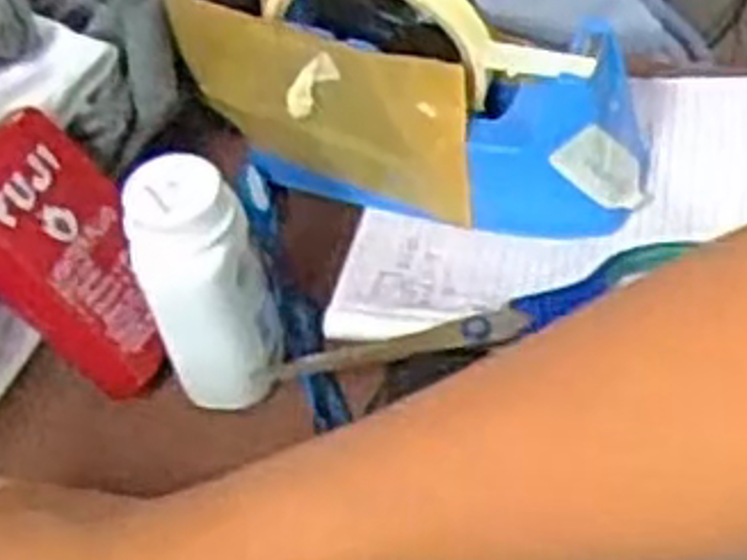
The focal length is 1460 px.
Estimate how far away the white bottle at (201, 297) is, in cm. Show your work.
Opposite edges: (159, 156), (246, 410)
Actual span ≈ 9.4 cm
Span in the image = √((246 - 159)² + (410 - 156)²) = 268 px
Depth = focal length × actual span / span in the image = 1460 × 9.4 / 268 = 51.2 cm
